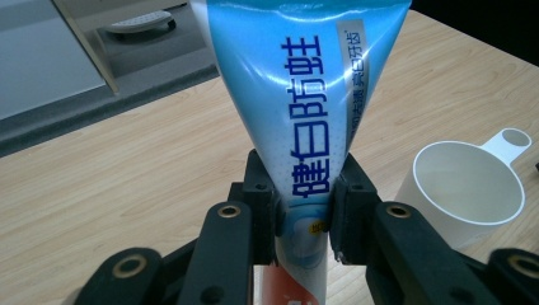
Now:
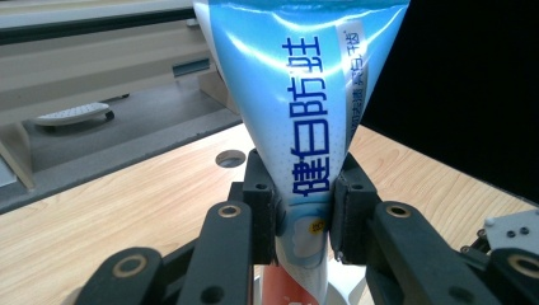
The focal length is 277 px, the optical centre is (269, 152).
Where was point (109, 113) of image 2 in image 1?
[172, 22]
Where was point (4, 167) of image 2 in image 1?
[95, 70]
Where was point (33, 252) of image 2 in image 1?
[194, 128]
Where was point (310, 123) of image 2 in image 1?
moved
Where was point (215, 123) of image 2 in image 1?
hidden
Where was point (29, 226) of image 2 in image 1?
[183, 109]
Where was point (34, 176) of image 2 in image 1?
[117, 80]
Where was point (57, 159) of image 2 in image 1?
[132, 66]
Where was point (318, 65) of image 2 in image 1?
moved
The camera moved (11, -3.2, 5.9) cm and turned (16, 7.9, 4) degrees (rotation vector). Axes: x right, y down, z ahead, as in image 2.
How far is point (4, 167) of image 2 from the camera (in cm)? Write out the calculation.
In image 1: (95, 70)
Lens distortion: small
Corrected for the turn = (95, 70) rotated by (-16, -7.9, -4) degrees = (41, 160)
Parallax in x = 41 - 4 = 37 px
Pixels from centre = 41 - 269 = -228 px
Depth = (focal length * move right - pixels from centre * move ahead) / parallax = (277 * 11 - (-228) * 5.9) / 37 = (3047 - (-1345.2)) / 37 = 4392.2 / 37 = 118.7 cm
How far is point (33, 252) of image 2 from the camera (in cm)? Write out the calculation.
In image 1: (194, 128)
Lens distortion: small
Corrected for the turn = (194, 128) rotated by (-16, -7.9, -4) degrees = (150, 214)
Parallax in x = 150 - 33 = 117 px
Pixels from centre = 150 - 269 = -119 px
Depth = (focal length * move right - pixels from centre * move ahead) / parallax = (277 * 11 - (-119) * 5.9) / 117 = (3047 - (-702.1)) / 117 = 3749.1 / 117 = 32.0 cm
